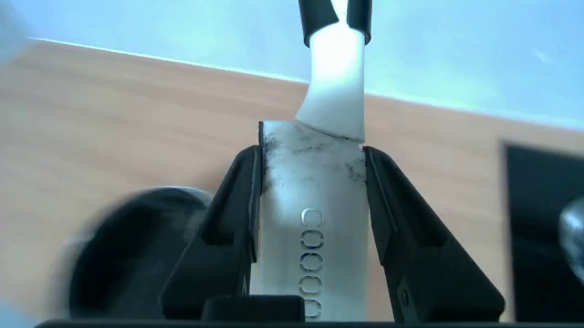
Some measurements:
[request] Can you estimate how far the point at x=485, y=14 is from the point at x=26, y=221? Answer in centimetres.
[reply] 87.4
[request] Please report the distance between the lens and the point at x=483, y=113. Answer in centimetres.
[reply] 57.3
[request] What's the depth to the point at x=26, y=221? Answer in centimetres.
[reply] 56.6
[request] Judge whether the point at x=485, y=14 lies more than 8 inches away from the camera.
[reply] Yes
